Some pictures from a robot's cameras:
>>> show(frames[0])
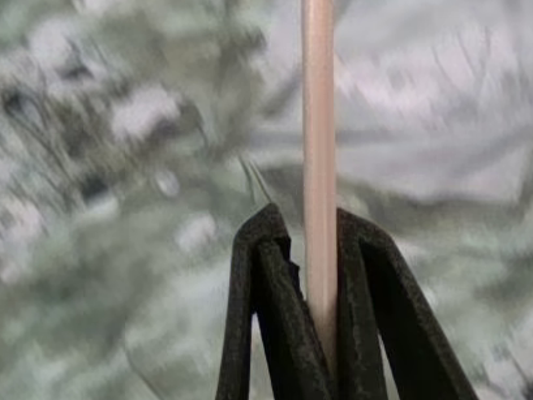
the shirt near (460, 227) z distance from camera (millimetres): 383
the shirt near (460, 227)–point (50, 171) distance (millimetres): 241
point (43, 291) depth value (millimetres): 447
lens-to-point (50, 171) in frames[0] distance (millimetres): 490
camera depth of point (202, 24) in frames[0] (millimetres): 518
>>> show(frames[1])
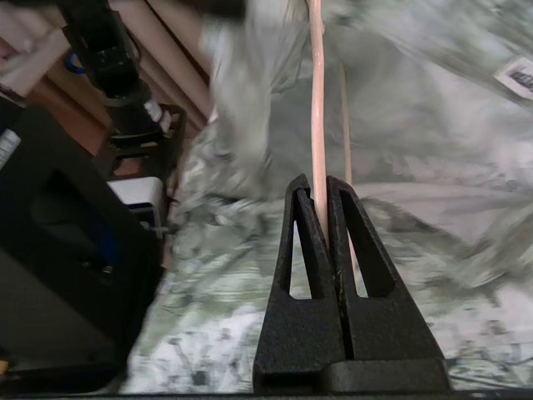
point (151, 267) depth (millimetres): 489
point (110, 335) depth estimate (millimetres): 396
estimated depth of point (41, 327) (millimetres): 370
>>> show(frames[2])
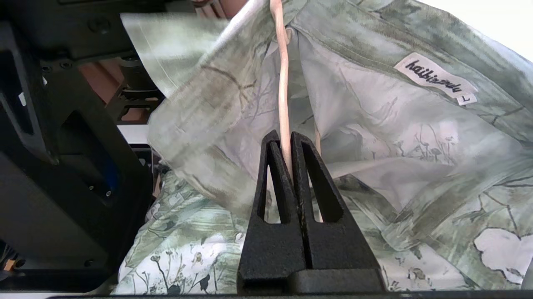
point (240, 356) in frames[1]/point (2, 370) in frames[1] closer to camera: point (240, 356) in frames[1]
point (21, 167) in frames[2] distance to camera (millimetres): 244
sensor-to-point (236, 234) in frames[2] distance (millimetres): 295
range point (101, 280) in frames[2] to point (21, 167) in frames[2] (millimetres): 197
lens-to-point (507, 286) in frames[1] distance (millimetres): 218
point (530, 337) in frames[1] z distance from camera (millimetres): 193
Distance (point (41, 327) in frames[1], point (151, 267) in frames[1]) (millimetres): 143
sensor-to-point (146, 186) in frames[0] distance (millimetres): 462
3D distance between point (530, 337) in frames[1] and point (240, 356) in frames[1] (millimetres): 206
